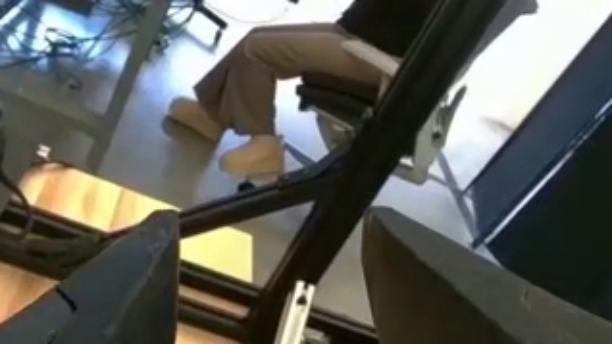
the point at column 27, row 18 vs the point at column 153, row 243 closest: the point at column 153, row 243
the point at column 235, row 183 depth value: 250cm
farther from lens, the point at column 441, row 266 or the point at column 201, row 100: the point at column 201, row 100
the point at column 37, row 125 depth from viewpoint: 212cm
camera-to-point at column 266, row 91 distance: 227cm
